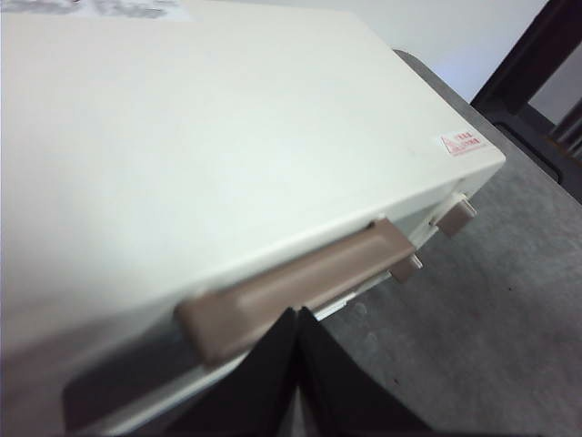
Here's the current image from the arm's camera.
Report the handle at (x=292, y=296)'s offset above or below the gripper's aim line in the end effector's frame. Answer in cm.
down 2.5 centimetres
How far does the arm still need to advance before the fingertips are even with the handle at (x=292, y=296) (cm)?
5.5 centimetres
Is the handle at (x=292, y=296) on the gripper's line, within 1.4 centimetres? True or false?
false
